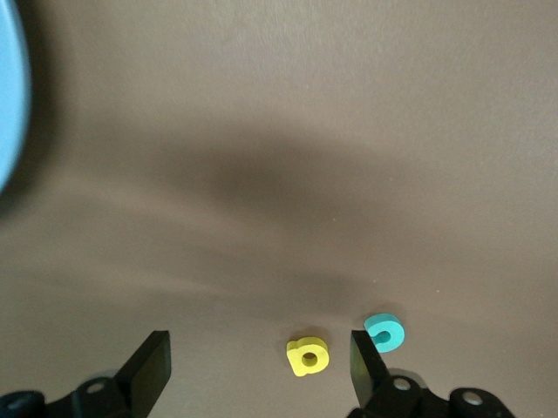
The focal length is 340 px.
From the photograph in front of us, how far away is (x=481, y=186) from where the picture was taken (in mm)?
183

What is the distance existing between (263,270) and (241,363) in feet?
0.24

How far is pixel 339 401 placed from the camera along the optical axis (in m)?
0.24

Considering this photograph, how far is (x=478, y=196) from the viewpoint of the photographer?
0.18 meters

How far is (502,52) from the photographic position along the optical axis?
159 mm

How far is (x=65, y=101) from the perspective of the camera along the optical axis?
0.16 m

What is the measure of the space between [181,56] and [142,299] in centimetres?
13.9

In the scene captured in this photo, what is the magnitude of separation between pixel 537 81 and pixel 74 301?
0.28 m

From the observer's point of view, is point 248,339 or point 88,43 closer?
point 88,43

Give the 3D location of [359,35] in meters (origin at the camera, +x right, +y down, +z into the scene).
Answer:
(0.036, -0.082, 0.154)

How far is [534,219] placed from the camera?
19.1 centimetres

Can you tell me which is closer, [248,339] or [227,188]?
[227,188]

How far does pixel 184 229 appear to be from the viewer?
187 millimetres

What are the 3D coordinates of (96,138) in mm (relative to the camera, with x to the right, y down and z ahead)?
(-92, -37, 167)

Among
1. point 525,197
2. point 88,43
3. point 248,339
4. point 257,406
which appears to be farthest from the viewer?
point 257,406

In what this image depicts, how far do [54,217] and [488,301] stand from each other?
26.1 centimetres

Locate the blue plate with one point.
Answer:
(10, 87)

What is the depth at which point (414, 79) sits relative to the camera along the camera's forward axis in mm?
162
